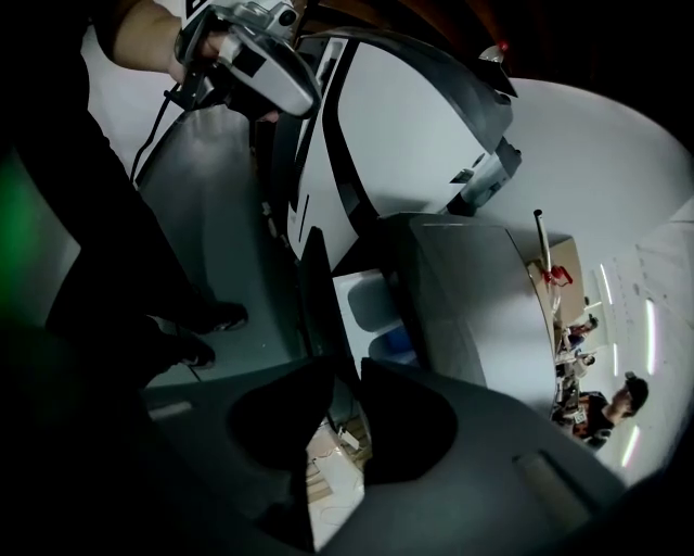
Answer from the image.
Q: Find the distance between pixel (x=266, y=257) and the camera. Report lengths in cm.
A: Its depth is about 97.6 centimetres.
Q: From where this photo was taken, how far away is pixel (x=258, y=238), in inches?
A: It's 39.7 inches away.
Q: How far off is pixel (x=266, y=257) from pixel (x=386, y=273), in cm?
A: About 99.9 centimetres, straight-line.
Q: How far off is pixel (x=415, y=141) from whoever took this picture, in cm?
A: Approximately 25.2 centimetres.
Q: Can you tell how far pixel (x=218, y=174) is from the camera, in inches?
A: Roughly 42.5 inches.
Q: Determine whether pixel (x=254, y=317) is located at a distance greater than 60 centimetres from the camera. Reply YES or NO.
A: YES
